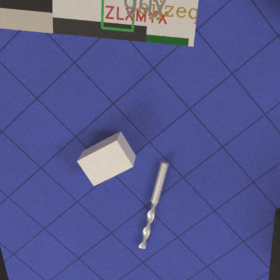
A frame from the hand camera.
### The block at (107, 159) is how far from the camera? Measure in cm. Roughly is fine. Leave out the unit.
20

### Is it more than 11 centimetres from the camera to the surface at (33, 134)?
Yes

### closest to cam between the surface at (141, 244) and the surface at (51, 43)?
surface at (51, 43)

### Could you estimate how far the surface at (204, 169) is from the camera? Measure in cm. Roughly is fine. Leave out the unit.
21

### Please report the distance between the lens and the surface at (93, 33). Measure in cm. Roughly is fine. Leave out the unit.
19

### What depth does the camera see the surface at (167, 47) at? Measure in cm. Roughly is fine. Leave out the unit.
19

### If I'm looking through this camera, how far away is the surface at (34, 128)? Measure in cm. Roughly is fine. Leave out the unit.
21

### The block at (107, 159) from the surface at (204, 169), distance? Measure in cm. Roughly is fine. Leave out the unit.
6

